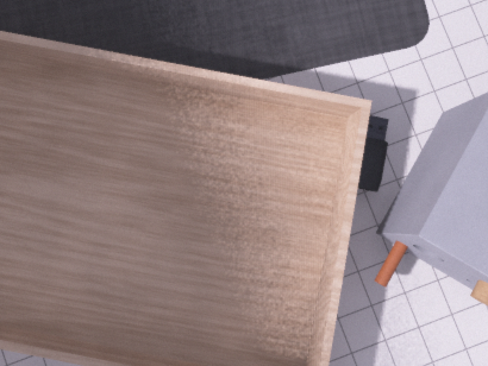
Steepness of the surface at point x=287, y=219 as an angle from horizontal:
0°
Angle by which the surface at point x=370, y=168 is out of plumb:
90°
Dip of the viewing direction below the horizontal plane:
85°
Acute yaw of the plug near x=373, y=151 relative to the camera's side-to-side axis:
78°
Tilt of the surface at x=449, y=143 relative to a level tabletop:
90°
